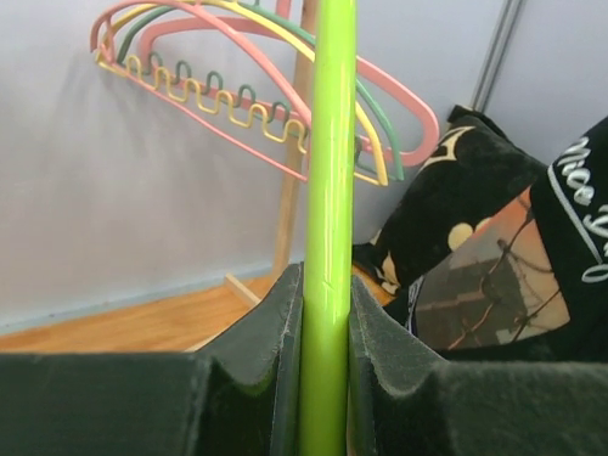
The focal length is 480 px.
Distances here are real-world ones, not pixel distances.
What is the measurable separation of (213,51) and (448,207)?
0.462m

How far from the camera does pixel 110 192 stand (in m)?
0.736

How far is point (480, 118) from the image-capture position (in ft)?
3.217

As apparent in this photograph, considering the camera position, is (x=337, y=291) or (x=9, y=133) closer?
(x=337, y=291)

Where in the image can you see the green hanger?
[381, 113]

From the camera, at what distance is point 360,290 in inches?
4.81

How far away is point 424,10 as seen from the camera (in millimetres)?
836

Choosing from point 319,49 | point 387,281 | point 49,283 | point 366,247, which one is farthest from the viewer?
point 366,247

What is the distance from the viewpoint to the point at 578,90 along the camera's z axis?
33.05 inches

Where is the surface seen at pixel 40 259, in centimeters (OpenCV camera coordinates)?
(-40.0, 4.8, 74.0)

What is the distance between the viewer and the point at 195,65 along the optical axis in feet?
2.291

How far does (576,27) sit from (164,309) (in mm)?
887

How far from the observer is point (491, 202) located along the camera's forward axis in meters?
0.772

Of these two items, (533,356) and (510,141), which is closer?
(533,356)

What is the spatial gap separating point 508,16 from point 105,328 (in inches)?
36.99

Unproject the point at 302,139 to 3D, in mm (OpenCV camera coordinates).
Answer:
(-1, -95, 508)

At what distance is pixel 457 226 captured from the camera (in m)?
0.794

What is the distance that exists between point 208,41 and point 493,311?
0.548 m
